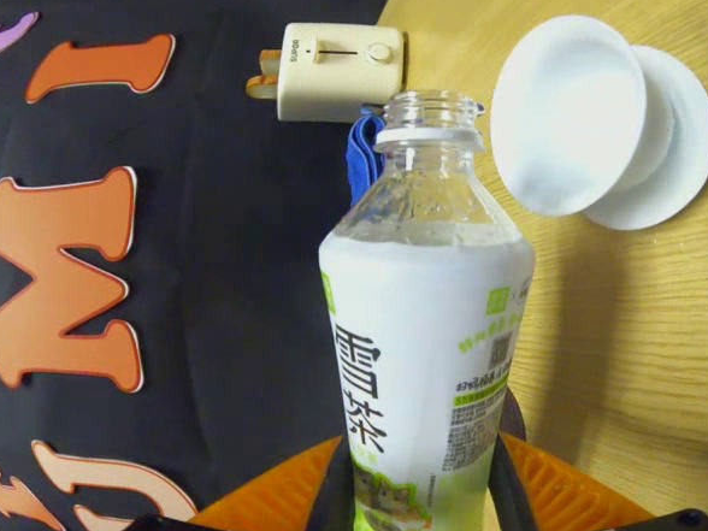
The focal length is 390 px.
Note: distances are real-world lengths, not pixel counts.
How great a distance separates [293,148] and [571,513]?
69.6 cm

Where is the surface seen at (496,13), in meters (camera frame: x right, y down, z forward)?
(0.110, -0.253, 0.250)

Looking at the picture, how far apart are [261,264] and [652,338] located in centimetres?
56.9

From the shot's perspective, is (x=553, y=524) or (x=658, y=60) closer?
(x=553, y=524)

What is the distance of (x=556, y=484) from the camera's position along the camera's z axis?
8.5 cm

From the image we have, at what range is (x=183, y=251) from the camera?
1.945 feet

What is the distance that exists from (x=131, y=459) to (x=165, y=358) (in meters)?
0.227

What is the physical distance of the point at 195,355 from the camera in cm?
57.2

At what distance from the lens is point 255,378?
59.0 centimetres

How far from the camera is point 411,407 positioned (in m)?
0.087

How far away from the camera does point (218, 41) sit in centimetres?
65.0

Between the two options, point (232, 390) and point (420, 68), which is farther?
point (232, 390)

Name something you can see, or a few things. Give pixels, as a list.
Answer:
- water bottle [422,344]

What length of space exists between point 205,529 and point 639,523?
10.4 centimetres

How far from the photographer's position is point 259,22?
2.232ft

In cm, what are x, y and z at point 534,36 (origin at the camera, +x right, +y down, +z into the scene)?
(7.4, -11.8, 12.9)

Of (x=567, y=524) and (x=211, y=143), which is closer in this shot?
(x=567, y=524)

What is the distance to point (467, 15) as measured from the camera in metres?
0.299
